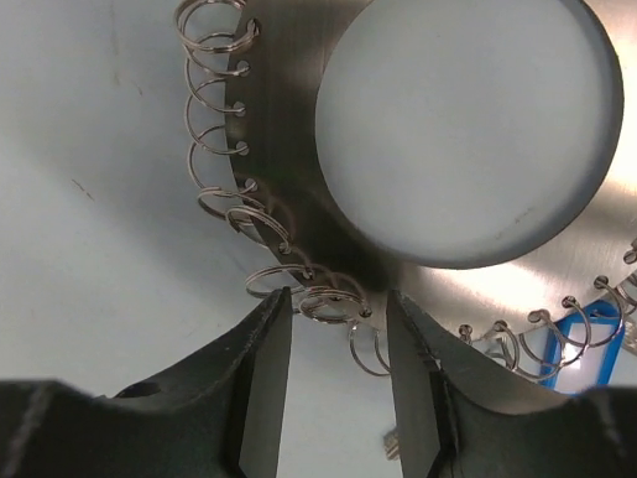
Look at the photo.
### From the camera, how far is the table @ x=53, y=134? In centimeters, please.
17.3 centimeters

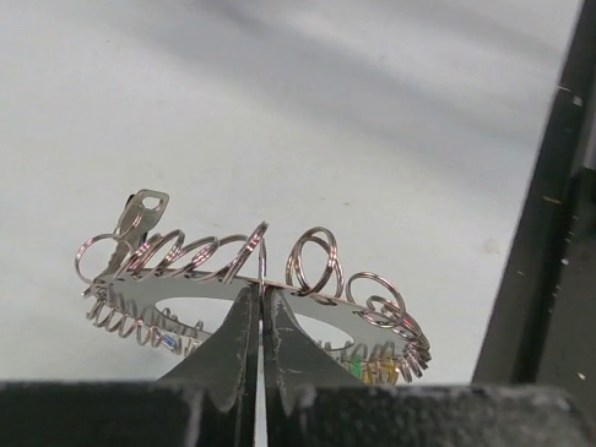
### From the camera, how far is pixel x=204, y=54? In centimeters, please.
46.1 centimeters

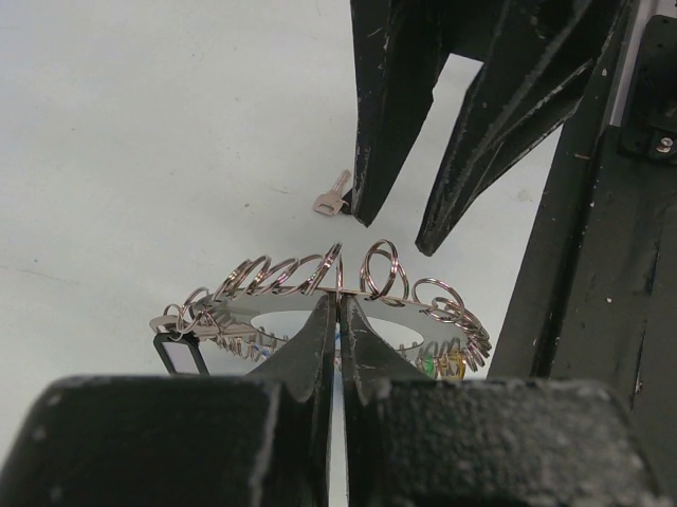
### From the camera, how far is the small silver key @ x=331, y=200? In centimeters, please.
38.3 centimeters

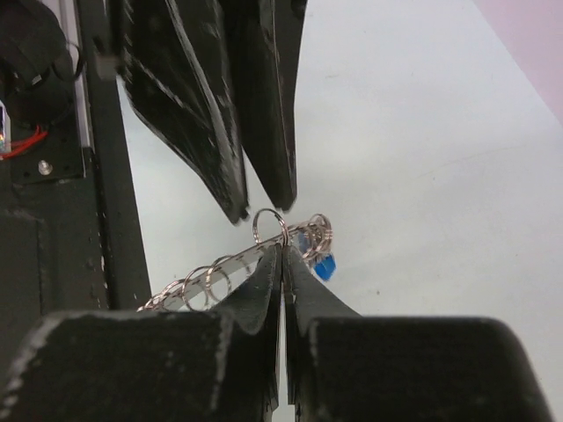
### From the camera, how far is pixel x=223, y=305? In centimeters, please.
8.3 centimeters

